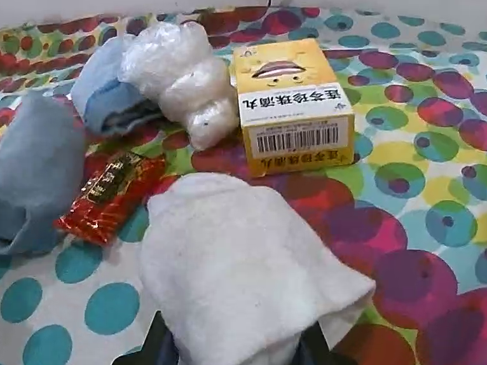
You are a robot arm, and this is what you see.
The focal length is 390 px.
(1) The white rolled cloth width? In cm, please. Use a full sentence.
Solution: Side to side, the width of the white rolled cloth is about 5.7 centimeters.
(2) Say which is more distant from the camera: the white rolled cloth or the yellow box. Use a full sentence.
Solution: Between the yellow box and the white rolled cloth, the one that lies farther from the camera is the yellow box.
